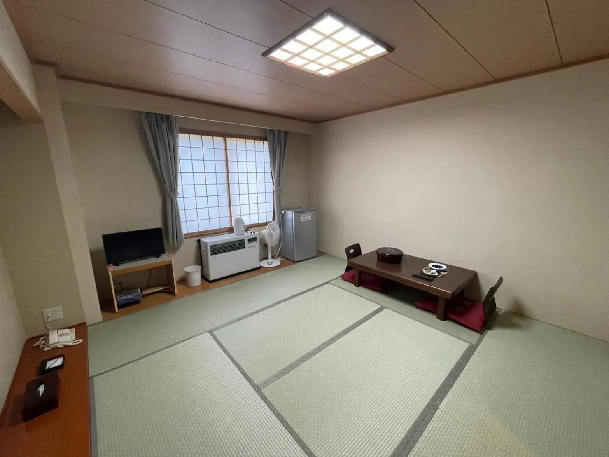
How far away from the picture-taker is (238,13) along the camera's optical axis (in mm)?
1378

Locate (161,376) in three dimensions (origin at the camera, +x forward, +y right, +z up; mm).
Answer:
(1896, -1111, -1150)

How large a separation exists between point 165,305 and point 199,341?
975 mm

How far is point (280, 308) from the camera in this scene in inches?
113

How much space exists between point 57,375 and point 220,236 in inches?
91.3

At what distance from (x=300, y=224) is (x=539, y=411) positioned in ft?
11.6

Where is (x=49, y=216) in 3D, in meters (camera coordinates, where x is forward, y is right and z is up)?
(2.26, -2.36, 0.11)

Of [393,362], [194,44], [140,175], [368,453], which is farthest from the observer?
[140,175]

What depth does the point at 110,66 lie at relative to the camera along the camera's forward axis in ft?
6.84

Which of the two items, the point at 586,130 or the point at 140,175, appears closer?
the point at 586,130

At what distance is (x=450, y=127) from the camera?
116 inches

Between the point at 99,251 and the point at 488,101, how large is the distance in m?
4.80

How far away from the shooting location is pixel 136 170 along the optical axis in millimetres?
3127

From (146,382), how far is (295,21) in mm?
2689

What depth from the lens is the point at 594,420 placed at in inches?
59.9

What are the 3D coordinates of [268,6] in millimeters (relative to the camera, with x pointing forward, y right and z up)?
(1333, -196, 1212)

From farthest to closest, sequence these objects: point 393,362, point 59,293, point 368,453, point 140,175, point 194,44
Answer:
point 140,175 → point 59,293 → point 393,362 → point 194,44 → point 368,453

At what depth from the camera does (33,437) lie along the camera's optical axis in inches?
57.4

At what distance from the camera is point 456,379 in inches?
72.5

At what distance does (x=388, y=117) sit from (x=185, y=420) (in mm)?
3992

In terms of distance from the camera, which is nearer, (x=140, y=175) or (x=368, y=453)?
(x=368, y=453)

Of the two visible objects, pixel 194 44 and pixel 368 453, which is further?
pixel 194 44

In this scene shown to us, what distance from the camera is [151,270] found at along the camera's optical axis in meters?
3.36
